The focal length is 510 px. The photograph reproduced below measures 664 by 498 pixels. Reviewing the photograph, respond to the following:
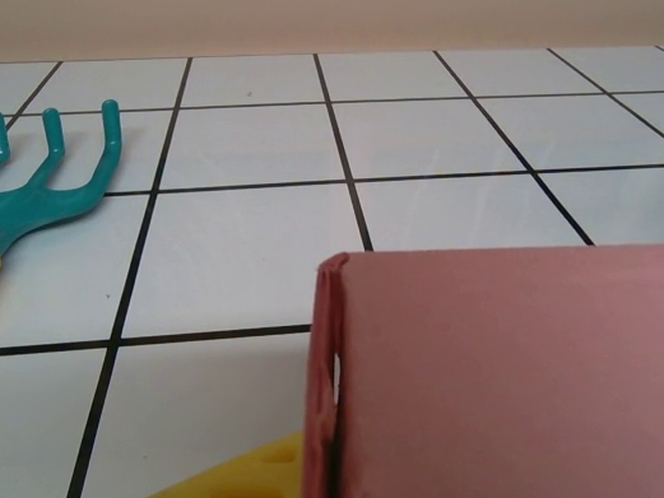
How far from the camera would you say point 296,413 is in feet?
0.512

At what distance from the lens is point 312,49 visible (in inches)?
17.62

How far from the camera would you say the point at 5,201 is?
0.233 metres

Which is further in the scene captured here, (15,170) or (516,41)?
(516,41)

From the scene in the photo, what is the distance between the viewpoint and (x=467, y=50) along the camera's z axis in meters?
0.429

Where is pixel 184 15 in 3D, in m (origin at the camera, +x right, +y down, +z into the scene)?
(-0.122, -0.192, 0.423)

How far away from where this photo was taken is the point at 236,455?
0.476ft

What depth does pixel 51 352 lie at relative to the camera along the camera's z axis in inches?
6.83

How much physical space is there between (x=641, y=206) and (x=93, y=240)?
262mm

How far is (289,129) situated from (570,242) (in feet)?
0.567

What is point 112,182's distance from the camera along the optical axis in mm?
261

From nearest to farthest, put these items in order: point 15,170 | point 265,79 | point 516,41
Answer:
point 15,170
point 265,79
point 516,41

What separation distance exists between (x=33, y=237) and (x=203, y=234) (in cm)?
7.6

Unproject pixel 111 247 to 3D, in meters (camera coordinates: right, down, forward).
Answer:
(-0.096, 0.000, 0.220)

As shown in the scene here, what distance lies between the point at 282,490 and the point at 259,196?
19.6 cm

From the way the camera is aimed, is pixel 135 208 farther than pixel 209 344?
Yes

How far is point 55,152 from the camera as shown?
0.272 m

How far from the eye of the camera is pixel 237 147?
11.53 inches

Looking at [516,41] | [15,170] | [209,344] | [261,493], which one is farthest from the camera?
[516,41]

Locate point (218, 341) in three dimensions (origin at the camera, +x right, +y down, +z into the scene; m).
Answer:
(-0.041, 0.033, 0.179)

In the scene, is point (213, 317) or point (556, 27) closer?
point (213, 317)

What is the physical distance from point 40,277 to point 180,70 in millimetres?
233

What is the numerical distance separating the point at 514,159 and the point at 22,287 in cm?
25.0
